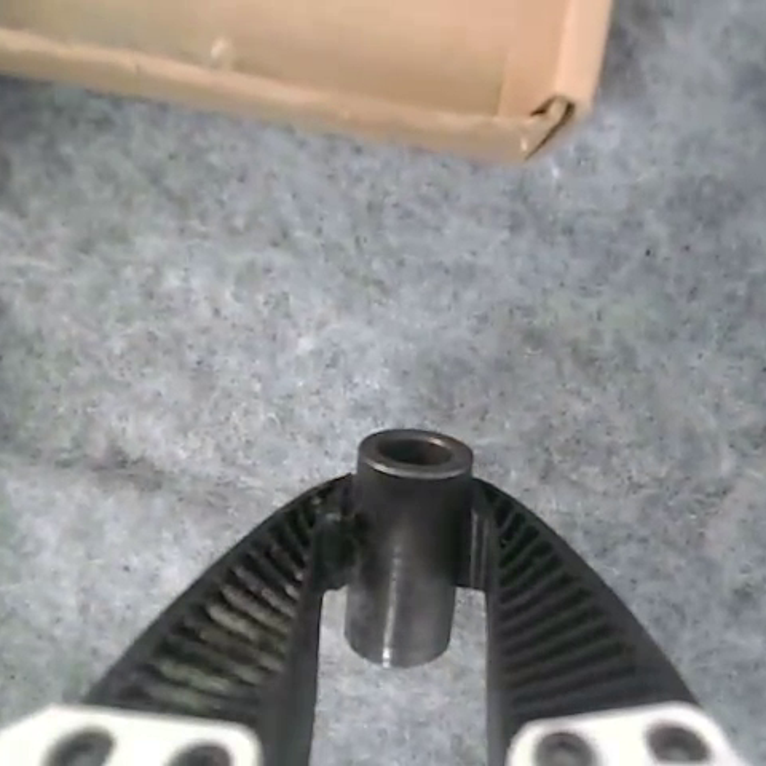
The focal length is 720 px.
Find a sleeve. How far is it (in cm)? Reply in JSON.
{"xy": [412, 544], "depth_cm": 11.4}
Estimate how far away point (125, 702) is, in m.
0.078
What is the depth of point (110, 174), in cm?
14.2
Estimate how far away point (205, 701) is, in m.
0.080
